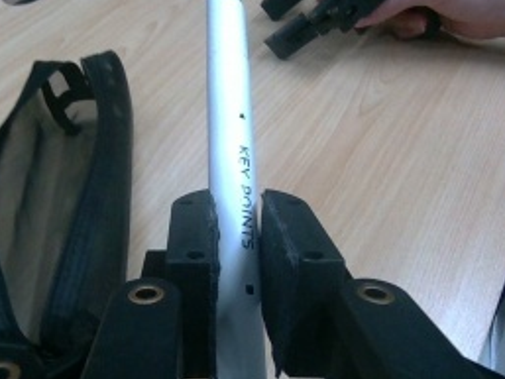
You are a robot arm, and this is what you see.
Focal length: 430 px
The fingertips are 14.0 centimeters off the tabletop.
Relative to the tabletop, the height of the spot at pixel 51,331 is 6.1 centimeters.
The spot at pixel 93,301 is 5.9 centimeters above the tabletop.
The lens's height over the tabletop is 23.8 centimeters.
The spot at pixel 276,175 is 0.0 centimeters above the tabletop.
